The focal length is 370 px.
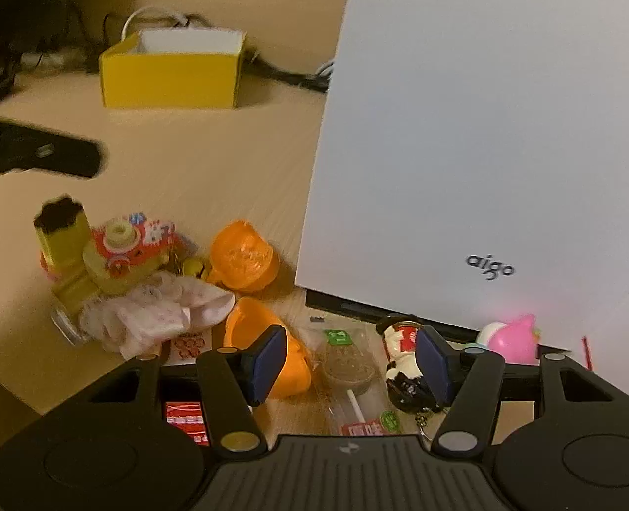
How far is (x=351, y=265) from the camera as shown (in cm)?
21.0

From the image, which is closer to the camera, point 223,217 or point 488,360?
point 488,360

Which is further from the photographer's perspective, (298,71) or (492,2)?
(298,71)

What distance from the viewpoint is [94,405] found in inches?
2.43

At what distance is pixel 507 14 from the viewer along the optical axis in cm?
10.4

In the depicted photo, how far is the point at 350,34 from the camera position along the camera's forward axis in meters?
0.127

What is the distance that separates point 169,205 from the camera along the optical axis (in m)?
0.308

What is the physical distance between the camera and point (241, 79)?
21.52 inches

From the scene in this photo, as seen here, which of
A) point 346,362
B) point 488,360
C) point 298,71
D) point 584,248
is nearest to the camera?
point 488,360

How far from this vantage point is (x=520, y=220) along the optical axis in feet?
0.537

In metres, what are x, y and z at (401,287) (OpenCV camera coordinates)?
(0.050, 0.019, 0.211)

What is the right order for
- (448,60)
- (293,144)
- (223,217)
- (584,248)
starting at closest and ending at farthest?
1. (448,60)
2. (584,248)
3. (223,217)
4. (293,144)

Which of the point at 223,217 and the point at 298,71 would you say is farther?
the point at 298,71

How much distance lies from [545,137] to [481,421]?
131 mm

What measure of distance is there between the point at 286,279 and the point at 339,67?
0.162m

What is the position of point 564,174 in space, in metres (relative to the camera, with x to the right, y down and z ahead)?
(0.116, -0.037, 0.140)

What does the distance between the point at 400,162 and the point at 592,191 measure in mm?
99

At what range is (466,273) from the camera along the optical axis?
194mm

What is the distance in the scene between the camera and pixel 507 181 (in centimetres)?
15.2

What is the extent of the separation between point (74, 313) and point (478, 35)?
0.255 metres

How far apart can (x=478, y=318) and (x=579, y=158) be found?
0.120 meters

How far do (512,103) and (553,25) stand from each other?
0.040 m

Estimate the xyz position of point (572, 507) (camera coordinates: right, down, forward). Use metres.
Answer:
(0.035, 0.036, 0.033)
